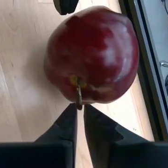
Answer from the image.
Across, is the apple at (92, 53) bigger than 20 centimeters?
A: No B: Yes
A: No
